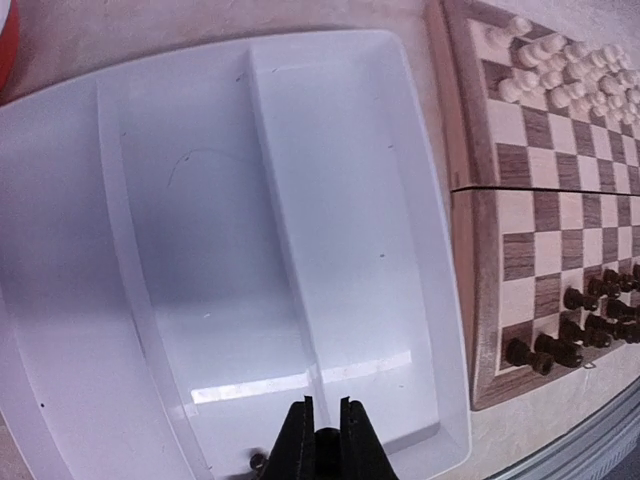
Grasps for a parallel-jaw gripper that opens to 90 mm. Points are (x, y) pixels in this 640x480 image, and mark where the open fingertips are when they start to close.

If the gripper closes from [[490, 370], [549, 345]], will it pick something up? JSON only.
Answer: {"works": false, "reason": "blocked"}

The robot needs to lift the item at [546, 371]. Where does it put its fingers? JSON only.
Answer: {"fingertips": [[511, 381], [532, 330]]}

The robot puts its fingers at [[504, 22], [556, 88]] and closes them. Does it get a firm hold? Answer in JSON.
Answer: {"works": false, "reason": "blocked"}

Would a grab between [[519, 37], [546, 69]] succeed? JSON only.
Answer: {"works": true}

